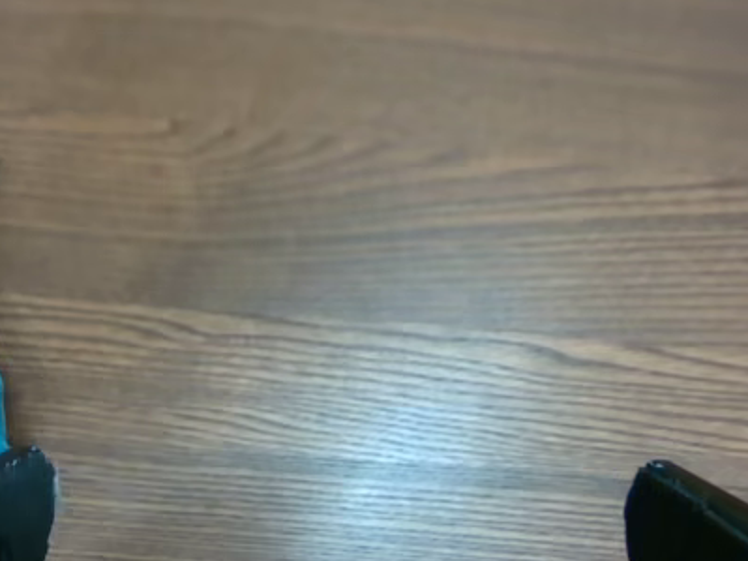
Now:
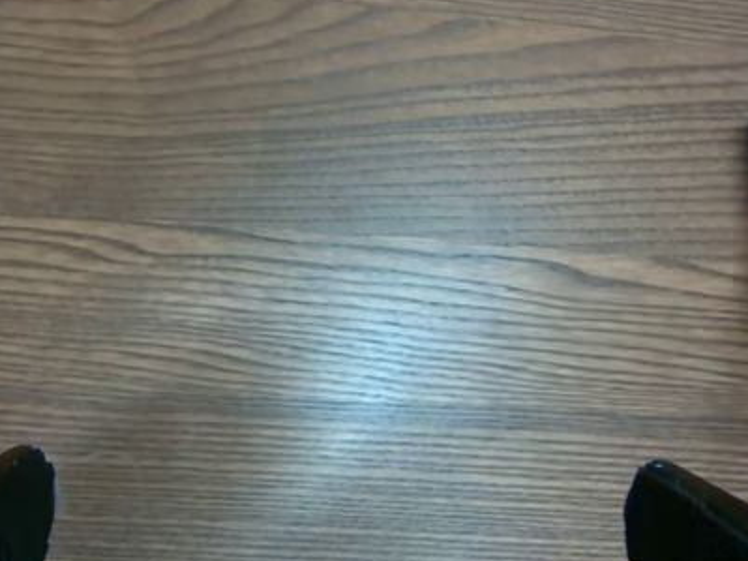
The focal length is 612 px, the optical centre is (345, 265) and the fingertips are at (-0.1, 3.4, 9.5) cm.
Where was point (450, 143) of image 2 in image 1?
[449, 248]
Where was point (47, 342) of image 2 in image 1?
[115, 405]
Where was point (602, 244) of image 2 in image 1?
[580, 331]
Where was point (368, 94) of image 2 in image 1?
[381, 209]
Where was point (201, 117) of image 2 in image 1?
[247, 226]
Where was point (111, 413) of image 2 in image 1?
[165, 466]
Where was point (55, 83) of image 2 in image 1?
[131, 199]
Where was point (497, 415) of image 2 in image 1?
[493, 476]
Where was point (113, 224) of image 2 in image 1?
[173, 309]
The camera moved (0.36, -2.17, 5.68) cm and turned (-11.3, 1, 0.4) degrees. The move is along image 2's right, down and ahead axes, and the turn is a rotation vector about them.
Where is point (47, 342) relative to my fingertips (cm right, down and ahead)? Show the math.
In image 1: (115, 405)
Lens distortion: small
Without the rotation = (115, 405) rotated by (11.3, -1, -0.4) degrees = (109, 284)
Parallax in x = 109 - 47 = 62 px
Pixels from centre = 109 - 345 = -236 px
Depth = (focal length · move right - pixels from centre · move ahead) / parallax = (612 · 0.36 - (-236) · 5.68) / 62 = (220.32 - (-1340.48)) / 62 = 1560.8 / 62 = 25.2 cm
Right of the camera = (x - centre x) · depth / focal length = (47 - 345) · 25.2 / 612 = -12.3 cm
Down from the camera = (y - centre y) · depth / focal length = (342 - 265) · 25.2 / 612 = 3.2 cm
Offset = (right, down, depth) - fingertips = (-12.3, 3.2, 25.2) - (-0.1, 3.4, 9.5) = (-12.2, -0.2, 15.7) cm
Would the fingertips close on that exact spot? no
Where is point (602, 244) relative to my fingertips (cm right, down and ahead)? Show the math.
In image 1: (580, 331)
Lens distortion: small
Without the rotation = (580, 331) rotated by (11.3, -1, -0.4) degrees = (567, 208)
Parallax in y = 208 - 244 = -36 px
Pixels from centre = 208 - 265 = -57 px
Depth = (focal length · move down - pixels from centre · move ahead) / parallax = (612 · (-2.17) - (-57) · 5.68) / (-36) = (-1328.04 - (-323.76)) / (-36) = -1004.28 / (-36) = 27.9 cm
Right of the camera = (x - centre x) · depth / focal length = (602 - 345) · 27.9 / 612 = 11.7 cm
Down from the camera = (y - centre y) · depth / focal length = (244 - 265) · 27.9 / 612 = -1.0 cm
Offset = (right, down, depth) - fingertips = (11.7, -1.0, 27.9) - (-0.1, 3.4, 9.5) = (11.8, -4.4, 18.4) cm
Would the fingertips close on that exact spot? no
